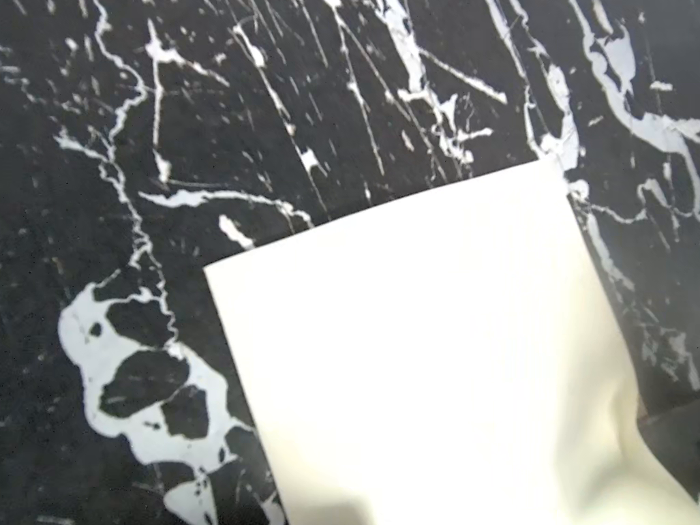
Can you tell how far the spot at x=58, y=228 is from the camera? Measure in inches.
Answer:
3.6 inches
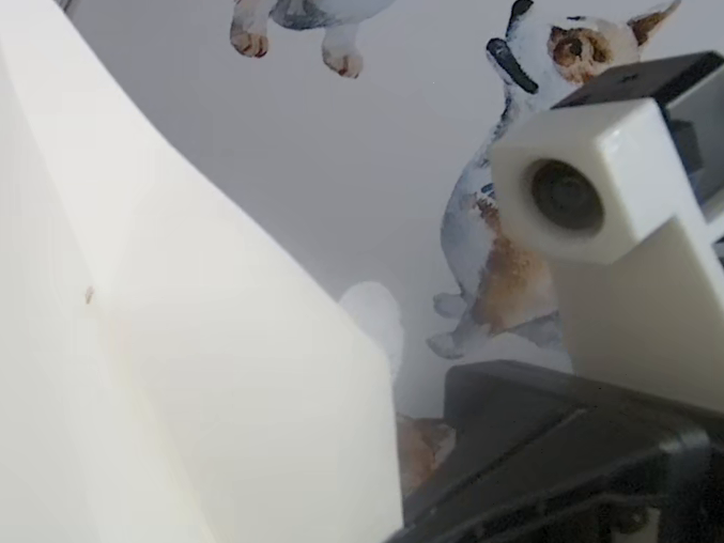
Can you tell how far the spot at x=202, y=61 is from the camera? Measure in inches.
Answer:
31.5 inches
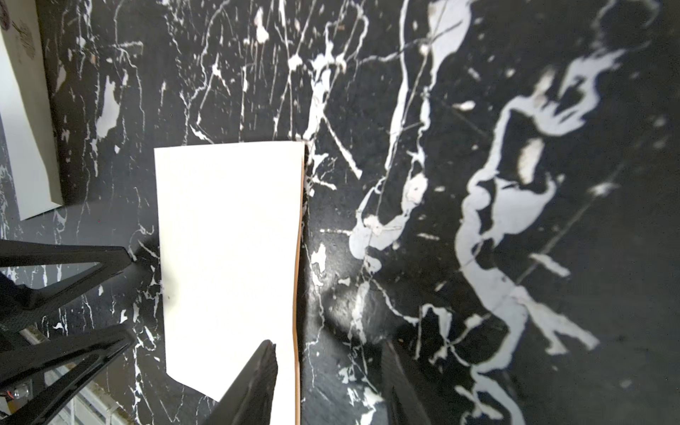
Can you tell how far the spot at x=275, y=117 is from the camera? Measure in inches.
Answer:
4.4 inches
